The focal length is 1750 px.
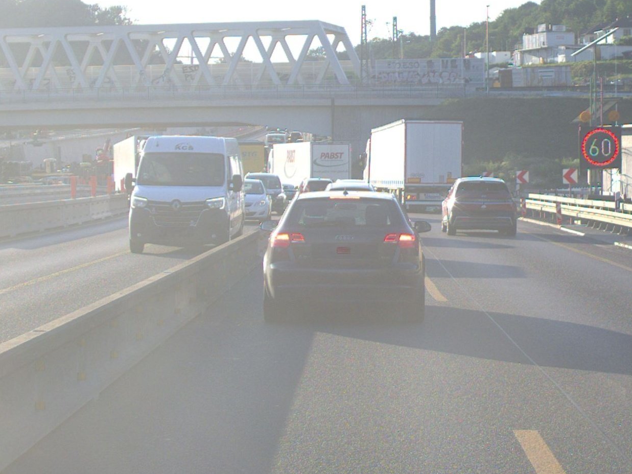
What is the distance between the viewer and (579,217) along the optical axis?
54.2 m

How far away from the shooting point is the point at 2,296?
74.5 feet

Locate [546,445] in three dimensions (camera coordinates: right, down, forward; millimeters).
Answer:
(1358, 1220, 10270)

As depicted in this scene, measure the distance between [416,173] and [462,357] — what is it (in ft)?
192

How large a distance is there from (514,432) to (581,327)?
26.1ft

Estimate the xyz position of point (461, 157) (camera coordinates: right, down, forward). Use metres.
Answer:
(6.13, -3.34, 73.94)

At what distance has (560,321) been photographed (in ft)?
63.1

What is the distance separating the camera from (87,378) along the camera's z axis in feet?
37.9

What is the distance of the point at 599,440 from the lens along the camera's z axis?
10.5 metres

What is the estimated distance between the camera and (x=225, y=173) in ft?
126

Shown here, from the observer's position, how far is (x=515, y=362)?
1501cm

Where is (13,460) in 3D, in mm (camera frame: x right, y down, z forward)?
(-1520, 1119, 8892)

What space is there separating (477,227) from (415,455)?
37.4m

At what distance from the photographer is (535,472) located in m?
9.27

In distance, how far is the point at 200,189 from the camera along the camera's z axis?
120ft
